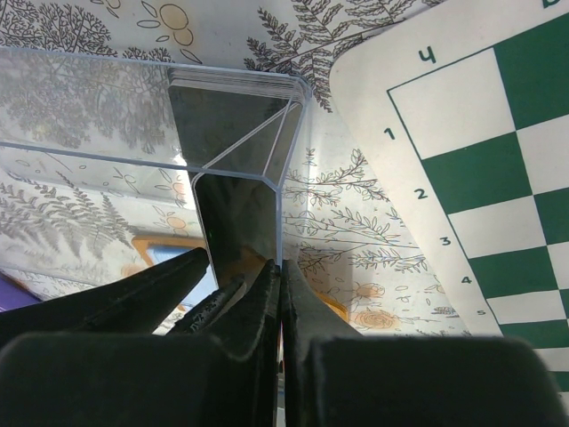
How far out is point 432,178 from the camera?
174 millimetres

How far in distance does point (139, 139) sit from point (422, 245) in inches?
6.29

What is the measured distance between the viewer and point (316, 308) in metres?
0.09

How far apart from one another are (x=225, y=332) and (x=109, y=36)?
5.50 inches

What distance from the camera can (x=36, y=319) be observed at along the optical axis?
9.8 cm

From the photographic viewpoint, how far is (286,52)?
0.482 feet

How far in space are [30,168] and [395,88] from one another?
0.726ft

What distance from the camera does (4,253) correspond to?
344 millimetres

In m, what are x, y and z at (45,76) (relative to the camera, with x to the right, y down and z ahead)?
(-0.113, -0.065, 0.181)

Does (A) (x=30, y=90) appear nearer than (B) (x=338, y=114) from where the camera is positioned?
No

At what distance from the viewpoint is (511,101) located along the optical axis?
0.459ft

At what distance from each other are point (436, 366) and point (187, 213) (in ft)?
0.71

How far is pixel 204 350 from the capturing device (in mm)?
33

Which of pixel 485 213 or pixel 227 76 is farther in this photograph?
pixel 485 213

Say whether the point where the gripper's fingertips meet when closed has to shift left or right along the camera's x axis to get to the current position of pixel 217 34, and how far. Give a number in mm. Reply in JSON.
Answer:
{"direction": "left", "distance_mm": 25}

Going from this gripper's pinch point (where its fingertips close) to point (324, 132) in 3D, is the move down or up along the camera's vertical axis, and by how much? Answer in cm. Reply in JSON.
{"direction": "up", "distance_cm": 5.6}

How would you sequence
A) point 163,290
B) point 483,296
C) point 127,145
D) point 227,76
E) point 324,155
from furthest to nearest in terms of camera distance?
point 483,296 → point 127,145 → point 324,155 → point 227,76 → point 163,290

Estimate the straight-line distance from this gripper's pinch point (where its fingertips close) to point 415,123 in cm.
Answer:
7.8

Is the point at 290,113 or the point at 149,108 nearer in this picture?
the point at 290,113

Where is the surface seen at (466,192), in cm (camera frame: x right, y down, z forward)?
(8.3, -1.0, 17.5)

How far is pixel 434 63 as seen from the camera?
5.36 inches

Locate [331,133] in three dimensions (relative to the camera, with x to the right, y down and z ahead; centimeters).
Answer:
(2.0, -3.5, 17.0)

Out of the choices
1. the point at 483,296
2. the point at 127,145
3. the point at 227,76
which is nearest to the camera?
the point at 227,76

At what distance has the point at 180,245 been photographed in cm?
25.9

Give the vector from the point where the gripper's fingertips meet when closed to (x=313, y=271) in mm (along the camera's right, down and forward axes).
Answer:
(20, 18, 104)

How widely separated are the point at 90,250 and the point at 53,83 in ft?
0.51

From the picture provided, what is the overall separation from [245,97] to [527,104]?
0.10 m
